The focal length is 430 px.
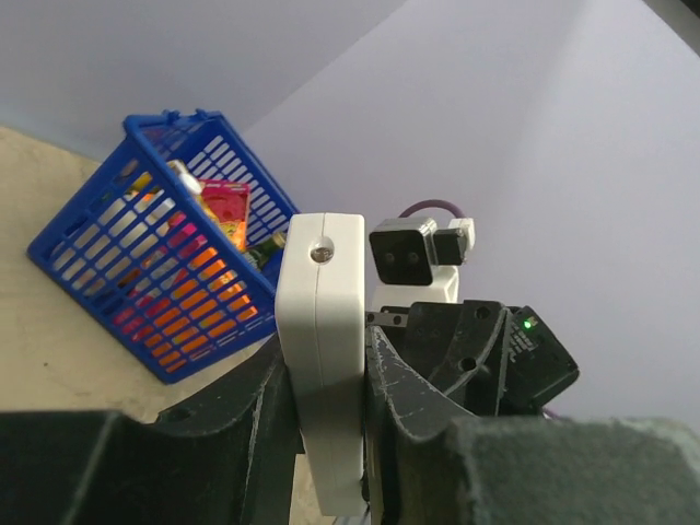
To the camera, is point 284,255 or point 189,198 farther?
point 189,198

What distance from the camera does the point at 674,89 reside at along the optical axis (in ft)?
2.367

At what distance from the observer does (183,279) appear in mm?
473

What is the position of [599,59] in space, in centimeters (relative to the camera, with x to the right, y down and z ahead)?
(43.6, -37.0, 75.6)

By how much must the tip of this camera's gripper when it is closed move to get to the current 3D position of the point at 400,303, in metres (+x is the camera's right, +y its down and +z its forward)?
(0.038, 0.001, 0.139)

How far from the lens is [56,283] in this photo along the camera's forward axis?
0.483 m

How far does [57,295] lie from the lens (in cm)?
47.4

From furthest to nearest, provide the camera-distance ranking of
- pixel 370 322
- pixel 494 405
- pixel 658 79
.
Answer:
pixel 658 79 → pixel 370 322 → pixel 494 405

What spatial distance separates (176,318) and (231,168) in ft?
1.250

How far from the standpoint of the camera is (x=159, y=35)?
0.623 meters

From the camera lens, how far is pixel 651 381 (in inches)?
27.63

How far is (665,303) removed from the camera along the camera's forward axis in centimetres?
70.4

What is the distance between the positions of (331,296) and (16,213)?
565mm

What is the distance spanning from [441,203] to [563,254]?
23.4 cm

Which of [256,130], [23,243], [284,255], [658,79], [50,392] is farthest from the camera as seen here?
[256,130]

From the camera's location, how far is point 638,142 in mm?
731

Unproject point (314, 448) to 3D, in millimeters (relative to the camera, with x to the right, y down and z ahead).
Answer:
(-13, 57, 132)

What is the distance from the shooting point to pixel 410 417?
75mm

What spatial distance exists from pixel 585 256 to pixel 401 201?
1.124 ft

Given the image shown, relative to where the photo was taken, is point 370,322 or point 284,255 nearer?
point 284,255

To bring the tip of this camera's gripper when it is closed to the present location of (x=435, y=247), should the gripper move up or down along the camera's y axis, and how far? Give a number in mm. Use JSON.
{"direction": "up", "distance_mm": 36}

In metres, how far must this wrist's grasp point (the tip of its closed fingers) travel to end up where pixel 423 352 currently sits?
0.110

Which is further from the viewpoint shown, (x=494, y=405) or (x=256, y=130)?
(x=256, y=130)

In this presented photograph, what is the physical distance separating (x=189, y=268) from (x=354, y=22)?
635 mm

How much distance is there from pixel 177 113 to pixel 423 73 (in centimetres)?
51.5

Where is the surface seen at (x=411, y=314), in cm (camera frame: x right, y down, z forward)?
(3.4, 3.0, 26.2)

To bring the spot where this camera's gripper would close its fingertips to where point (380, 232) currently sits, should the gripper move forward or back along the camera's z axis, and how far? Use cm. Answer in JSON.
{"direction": "forward", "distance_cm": 13.5}
